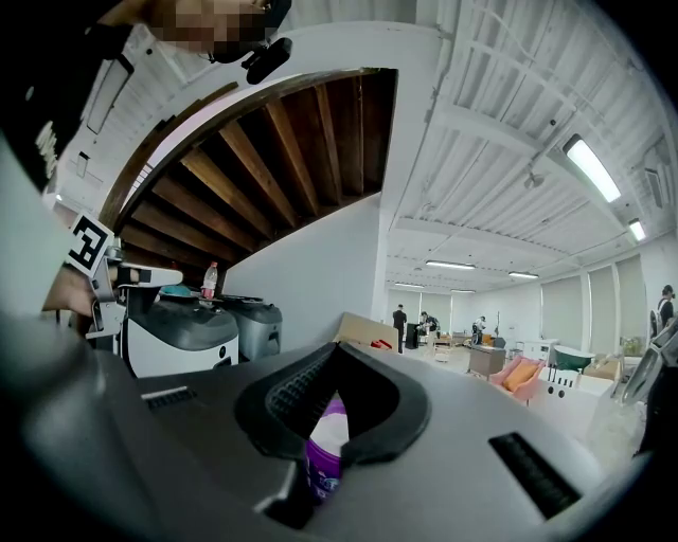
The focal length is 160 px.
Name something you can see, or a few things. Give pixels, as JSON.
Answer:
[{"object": "tub", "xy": [323, 453]}]

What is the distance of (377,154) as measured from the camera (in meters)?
1.269

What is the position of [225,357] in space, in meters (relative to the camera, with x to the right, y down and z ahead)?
(-0.489, 0.392, 0.549)

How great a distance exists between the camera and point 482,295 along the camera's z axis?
439.5 centimetres

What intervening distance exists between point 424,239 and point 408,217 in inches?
28.07

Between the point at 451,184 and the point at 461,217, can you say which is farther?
the point at 461,217

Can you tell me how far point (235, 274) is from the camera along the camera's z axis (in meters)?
1.637

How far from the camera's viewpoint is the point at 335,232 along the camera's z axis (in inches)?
65.80

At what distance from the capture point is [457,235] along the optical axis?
2156 mm

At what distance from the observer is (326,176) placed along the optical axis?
4.161ft

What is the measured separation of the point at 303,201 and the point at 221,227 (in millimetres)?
769

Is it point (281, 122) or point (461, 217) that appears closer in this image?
point (281, 122)

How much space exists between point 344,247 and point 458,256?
2980 mm

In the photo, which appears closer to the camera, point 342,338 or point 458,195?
point 342,338

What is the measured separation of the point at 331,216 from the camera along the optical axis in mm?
1704

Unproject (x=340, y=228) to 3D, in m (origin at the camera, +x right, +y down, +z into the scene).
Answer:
(0.016, -0.406, 1.679)

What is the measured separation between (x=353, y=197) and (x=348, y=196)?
2.34 inches

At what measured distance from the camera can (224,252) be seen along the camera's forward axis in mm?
1491
